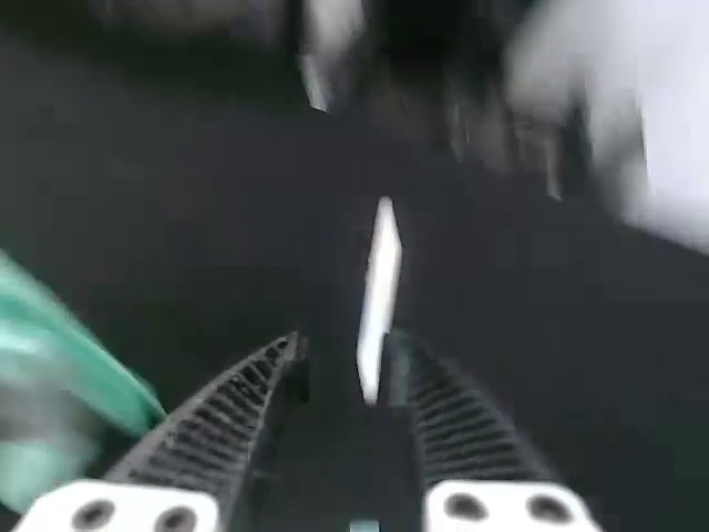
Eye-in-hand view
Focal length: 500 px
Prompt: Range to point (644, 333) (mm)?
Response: 406

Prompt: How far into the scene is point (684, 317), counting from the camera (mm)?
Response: 422

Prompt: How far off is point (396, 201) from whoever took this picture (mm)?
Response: 433

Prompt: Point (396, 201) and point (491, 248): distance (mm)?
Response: 90

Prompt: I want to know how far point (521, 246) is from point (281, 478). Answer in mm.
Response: 270

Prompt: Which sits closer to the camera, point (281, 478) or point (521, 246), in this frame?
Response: point (281, 478)

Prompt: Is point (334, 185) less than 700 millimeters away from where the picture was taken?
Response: Yes

